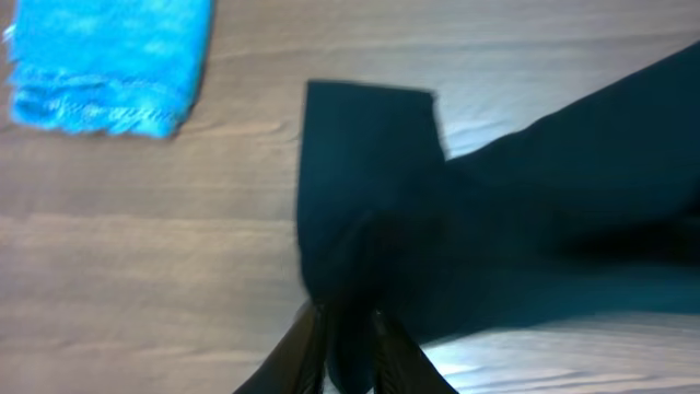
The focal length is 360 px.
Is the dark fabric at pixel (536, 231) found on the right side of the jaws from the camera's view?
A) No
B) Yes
B
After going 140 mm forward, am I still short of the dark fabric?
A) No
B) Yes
B
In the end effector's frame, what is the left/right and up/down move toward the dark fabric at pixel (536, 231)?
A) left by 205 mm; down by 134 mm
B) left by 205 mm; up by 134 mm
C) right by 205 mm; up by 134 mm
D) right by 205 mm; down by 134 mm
D
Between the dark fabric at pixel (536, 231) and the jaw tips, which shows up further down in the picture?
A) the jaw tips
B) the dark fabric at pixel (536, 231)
A
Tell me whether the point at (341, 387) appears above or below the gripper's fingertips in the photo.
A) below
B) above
A
